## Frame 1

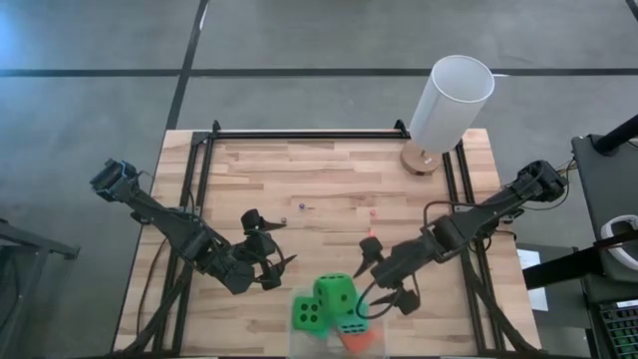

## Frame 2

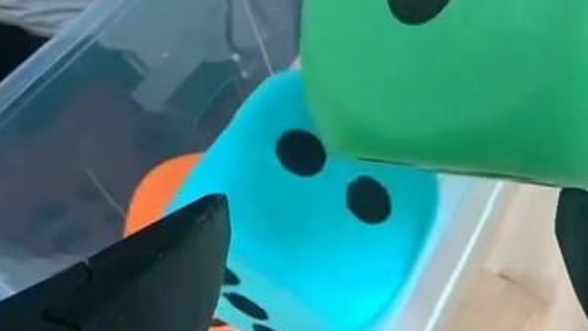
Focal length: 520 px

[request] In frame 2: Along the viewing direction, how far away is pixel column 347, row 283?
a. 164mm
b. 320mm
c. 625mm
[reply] a
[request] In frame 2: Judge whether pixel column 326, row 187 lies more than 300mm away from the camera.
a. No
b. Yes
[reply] a
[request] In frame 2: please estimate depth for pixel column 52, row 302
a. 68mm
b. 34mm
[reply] a
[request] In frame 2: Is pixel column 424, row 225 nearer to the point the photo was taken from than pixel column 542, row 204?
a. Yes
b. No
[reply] a
